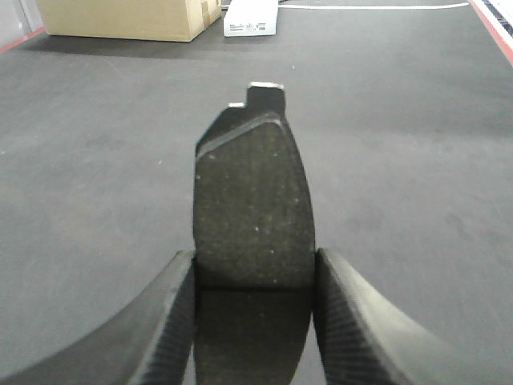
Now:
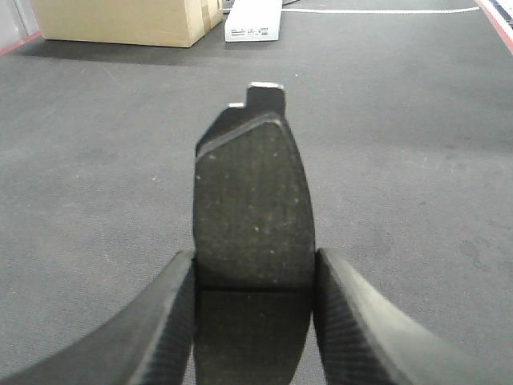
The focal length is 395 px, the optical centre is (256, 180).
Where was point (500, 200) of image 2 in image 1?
[484, 178]
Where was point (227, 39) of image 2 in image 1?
[226, 34]
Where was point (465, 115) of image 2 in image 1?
[453, 102]
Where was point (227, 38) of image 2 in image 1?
[226, 32]
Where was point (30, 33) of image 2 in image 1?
[34, 29]
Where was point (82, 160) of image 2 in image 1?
[90, 147]
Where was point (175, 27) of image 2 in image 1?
[176, 22]
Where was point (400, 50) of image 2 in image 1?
[393, 44]
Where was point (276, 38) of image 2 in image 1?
[274, 32]
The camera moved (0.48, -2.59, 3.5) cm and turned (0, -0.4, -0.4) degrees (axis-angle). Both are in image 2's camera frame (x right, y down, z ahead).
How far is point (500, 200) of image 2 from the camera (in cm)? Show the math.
Match in image 1: (484, 178)
Lens distortion: small
Without the rotation = (484, 178) rotated by (0, 0.4, 0.4) degrees = (488, 180)
Parallax in y = 180 - 200 = -20 px
Pixels from centre = 180 - 180 = 0 px
Depth = (focal length · move down - pixels from centre · move ahead) / parallax = (395 · (-2.59) - 0 · 3.5) / (-20) = (-1023.05 - 0) / (-20) = -1023.05 / (-20) = 51.2 cm
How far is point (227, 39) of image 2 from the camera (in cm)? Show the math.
Match in image 1: (226, 34)
Lens distortion: small
Without the rotation = (226, 34) rotated by (0, 0.4, 0.4) degrees = (230, 34)
Parallax in y = 34 - 39 = -5 px, too small to triangulate
Depth ≈ 102.7 cm
